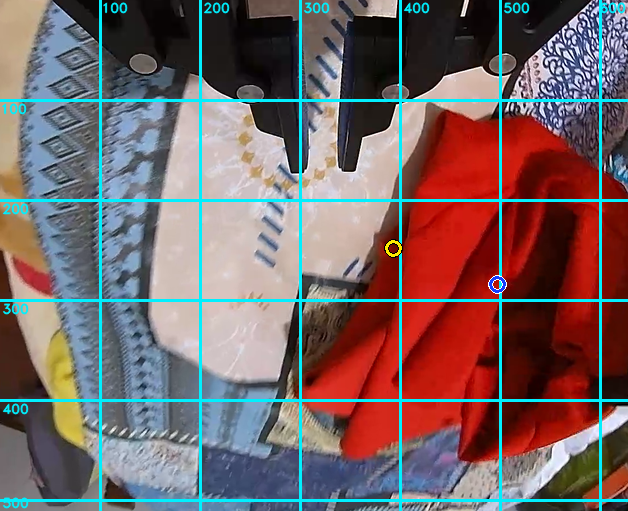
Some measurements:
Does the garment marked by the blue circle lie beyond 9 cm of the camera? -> Yes
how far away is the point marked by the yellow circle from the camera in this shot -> 21 cm
